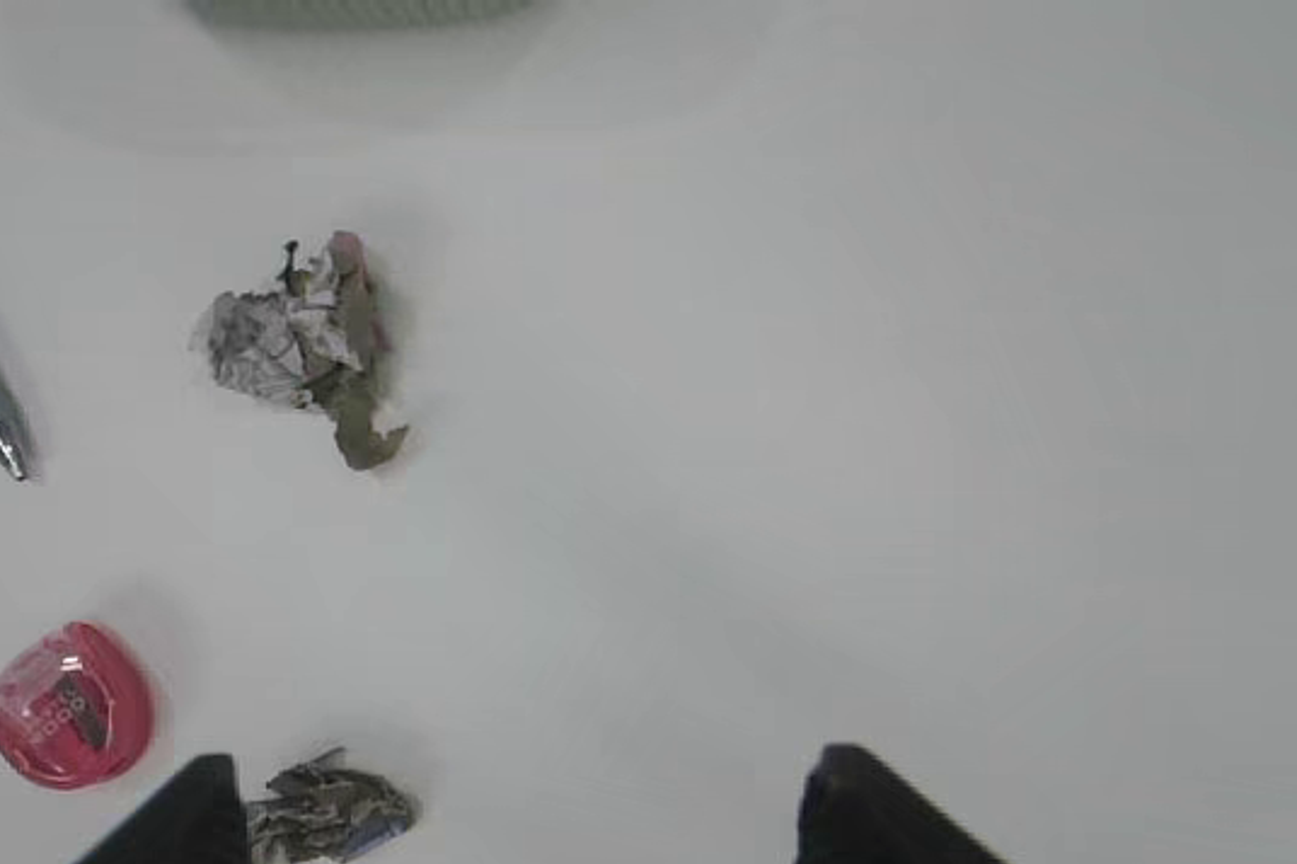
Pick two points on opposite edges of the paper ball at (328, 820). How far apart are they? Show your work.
Real size ≈ 2.8 cm
Endpoints: (300, 762), (348, 860)
Size in the image = √((348 − 300)² + (860 − 762)²) = 109 px
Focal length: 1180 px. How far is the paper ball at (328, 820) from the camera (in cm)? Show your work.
Depth = focal length × real size / size in the image = 1180 × 2.8 / 109 = 30.3 cm
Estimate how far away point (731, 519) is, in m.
0.314
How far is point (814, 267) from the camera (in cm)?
31.8
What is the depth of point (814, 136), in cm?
32.1
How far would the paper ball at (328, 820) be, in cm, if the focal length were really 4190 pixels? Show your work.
Depth = focal length × real size / size in the image = 4190 × 2.8 / 109 = 107.6 cm
